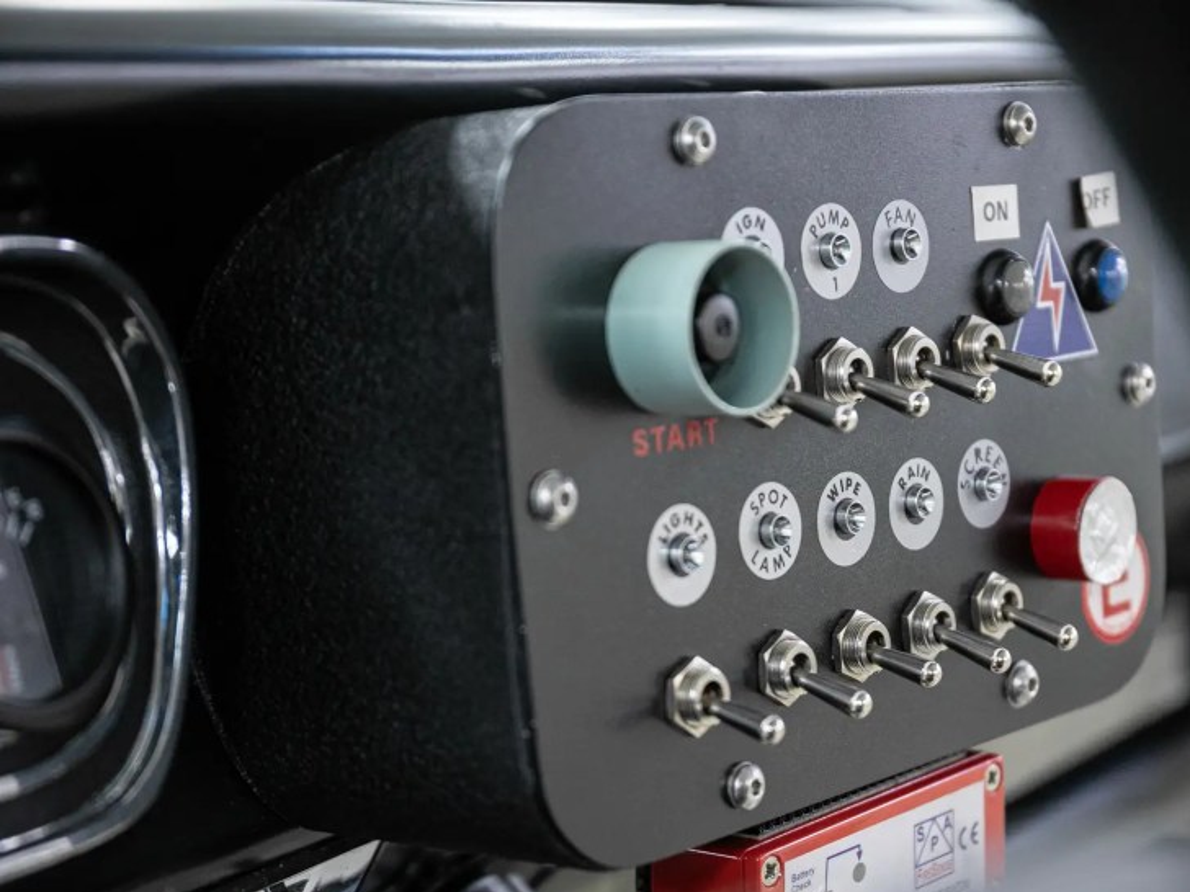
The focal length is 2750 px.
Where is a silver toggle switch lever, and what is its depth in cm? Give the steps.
Location: (996, 353)
Endpoints: (953, 335), (1060, 379)
Span in pixels = √((1060 − 953)² + (379 − 335)²) = 116 px
Physical span ≈ 2.6 cm
Distance = focal length × physical span / span in pixels = 2750 × 2.6 / 116 = 61.6 cm
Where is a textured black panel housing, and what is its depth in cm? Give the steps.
Location: (510, 386)
Endpoints: (203, 621), (1145, 275)
Span in pixels = √((1145 − 203)² + (621 − 275)²) = 1004 px
Physical span ≈ 20.5 cm
Distance = focal length × physical span / span in pixels = 2750 × 20.5 / 1004 = 56.2 cm
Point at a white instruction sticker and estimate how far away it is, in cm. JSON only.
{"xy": [888, 873], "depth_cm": 66.8}
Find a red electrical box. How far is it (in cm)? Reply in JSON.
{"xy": [844, 865], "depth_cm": 65.3}
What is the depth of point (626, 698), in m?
0.561
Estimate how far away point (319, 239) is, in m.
0.561
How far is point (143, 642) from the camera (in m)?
0.553
